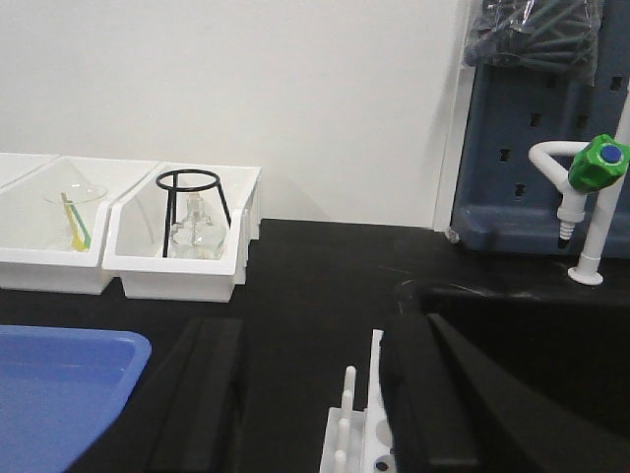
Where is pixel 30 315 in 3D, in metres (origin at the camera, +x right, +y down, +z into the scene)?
(-0.325, 0.101, 0.563)

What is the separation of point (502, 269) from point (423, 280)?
12.4 cm

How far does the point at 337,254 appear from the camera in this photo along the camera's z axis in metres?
0.731

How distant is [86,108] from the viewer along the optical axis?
786 mm

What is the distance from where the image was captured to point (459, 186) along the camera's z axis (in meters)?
0.779

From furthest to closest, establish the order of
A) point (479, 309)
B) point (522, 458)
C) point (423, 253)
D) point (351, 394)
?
point (423, 253), point (479, 309), point (351, 394), point (522, 458)

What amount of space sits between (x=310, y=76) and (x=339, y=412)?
50.1cm

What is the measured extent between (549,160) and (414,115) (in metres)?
0.254

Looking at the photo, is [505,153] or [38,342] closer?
[38,342]

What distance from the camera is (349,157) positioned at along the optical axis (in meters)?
0.794

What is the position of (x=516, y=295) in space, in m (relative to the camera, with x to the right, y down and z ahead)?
(0.262, 0.090, 0.647)

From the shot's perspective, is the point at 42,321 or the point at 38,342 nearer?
the point at 38,342

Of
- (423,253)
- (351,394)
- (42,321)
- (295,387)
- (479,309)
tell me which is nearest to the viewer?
(351,394)

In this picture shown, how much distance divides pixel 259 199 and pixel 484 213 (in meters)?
0.355

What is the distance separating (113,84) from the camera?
76.8 centimetres

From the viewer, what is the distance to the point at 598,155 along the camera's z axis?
43.2 centimetres

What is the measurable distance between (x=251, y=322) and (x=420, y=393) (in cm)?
49.8

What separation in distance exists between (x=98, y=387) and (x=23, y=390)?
0.220ft

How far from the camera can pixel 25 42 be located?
0.750 m

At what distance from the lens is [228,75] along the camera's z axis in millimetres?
753

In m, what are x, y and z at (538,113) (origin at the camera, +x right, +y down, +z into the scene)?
(0.325, -0.164, 0.719)

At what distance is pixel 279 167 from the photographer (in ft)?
2.650

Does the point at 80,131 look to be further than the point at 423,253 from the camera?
Yes
